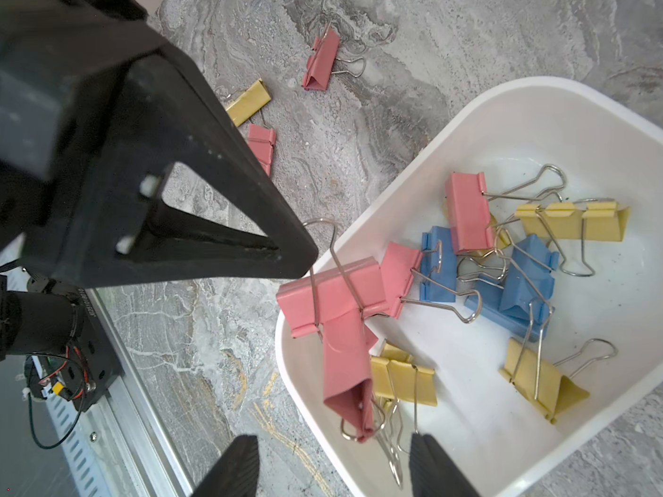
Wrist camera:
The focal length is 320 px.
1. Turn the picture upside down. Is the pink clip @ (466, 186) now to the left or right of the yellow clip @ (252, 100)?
left
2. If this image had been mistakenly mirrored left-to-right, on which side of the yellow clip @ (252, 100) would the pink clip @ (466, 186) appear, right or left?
left
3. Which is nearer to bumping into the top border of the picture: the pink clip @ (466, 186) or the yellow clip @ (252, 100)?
the yellow clip
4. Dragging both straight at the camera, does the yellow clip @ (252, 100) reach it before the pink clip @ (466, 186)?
no
